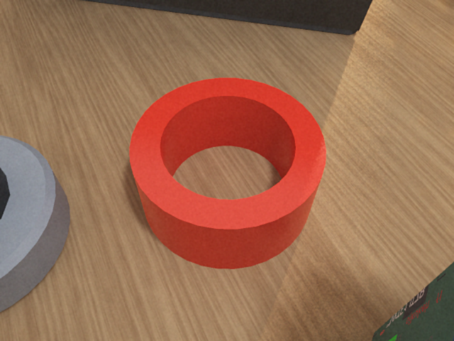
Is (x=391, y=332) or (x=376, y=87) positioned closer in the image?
(x=391, y=332)

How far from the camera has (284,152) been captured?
0.826 ft

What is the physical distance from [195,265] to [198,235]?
38 mm

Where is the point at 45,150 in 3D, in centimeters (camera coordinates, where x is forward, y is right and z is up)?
(28.2, -12.8, 1.4)

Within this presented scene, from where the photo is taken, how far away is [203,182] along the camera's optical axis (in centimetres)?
26.7

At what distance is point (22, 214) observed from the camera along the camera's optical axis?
211mm

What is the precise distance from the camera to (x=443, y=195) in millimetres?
263

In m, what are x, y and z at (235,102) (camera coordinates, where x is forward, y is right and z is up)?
(0.252, 0.005, 0.043)

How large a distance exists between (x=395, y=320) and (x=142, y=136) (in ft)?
0.517

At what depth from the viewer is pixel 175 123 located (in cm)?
24.3

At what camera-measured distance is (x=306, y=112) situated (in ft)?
0.786

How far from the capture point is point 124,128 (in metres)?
0.295

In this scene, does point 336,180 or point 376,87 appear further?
point 376,87

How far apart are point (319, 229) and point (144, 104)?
163 mm

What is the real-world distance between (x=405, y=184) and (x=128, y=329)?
19.5cm

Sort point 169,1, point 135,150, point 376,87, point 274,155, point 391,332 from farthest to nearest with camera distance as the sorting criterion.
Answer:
point 169,1 → point 376,87 → point 274,155 → point 135,150 → point 391,332

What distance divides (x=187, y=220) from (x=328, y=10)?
239mm

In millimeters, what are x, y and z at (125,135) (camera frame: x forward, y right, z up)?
(291, -74, 26)

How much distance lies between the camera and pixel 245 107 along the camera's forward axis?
0.253 m

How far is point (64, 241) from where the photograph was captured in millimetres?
234

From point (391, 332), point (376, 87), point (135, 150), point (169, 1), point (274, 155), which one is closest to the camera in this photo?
point (391, 332)

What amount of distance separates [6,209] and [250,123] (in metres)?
0.151
